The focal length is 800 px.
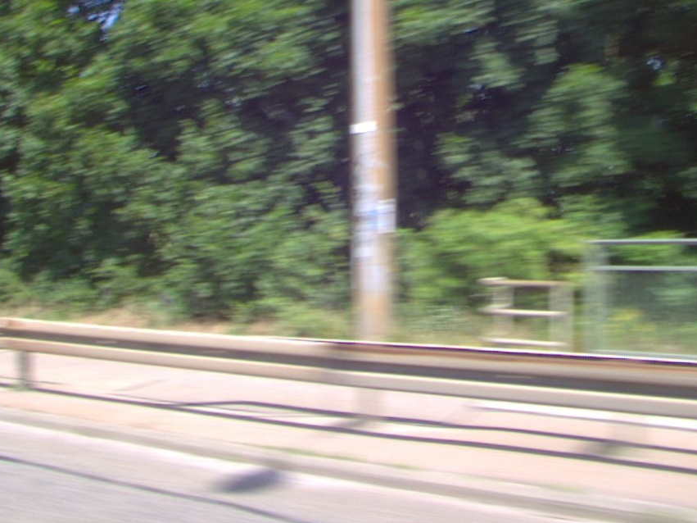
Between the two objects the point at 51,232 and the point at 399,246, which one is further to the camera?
the point at 51,232

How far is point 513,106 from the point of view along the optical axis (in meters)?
11.8

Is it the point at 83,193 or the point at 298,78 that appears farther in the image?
the point at 83,193

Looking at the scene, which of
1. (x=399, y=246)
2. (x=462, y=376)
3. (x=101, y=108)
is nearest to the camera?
(x=462, y=376)

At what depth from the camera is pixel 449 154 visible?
37.4ft

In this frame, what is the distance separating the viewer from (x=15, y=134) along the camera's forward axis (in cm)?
1494

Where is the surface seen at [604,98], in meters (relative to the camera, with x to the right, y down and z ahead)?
(3.50, -2.13, 10.92)

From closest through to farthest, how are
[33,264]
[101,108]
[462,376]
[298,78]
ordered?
[462,376], [298,78], [101,108], [33,264]

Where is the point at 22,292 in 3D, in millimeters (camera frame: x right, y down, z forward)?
(-6034, 550, 14927)

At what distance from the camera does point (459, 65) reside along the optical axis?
434 inches

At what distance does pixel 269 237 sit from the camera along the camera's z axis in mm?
11914

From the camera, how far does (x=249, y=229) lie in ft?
40.1

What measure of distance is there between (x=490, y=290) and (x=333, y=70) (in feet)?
14.1

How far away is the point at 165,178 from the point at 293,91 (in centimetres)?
283

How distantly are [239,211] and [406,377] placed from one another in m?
6.92

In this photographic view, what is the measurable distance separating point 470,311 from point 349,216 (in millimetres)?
2384

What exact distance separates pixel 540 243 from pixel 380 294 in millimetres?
2289

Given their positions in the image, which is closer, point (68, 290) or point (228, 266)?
point (228, 266)

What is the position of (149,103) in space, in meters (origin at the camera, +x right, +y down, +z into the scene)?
(-3.68, -2.81, 14.83)

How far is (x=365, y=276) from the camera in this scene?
10.7 metres

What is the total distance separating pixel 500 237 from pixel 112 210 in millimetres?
6766

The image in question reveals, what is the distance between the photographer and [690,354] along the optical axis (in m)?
8.53

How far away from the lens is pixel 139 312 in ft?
42.5
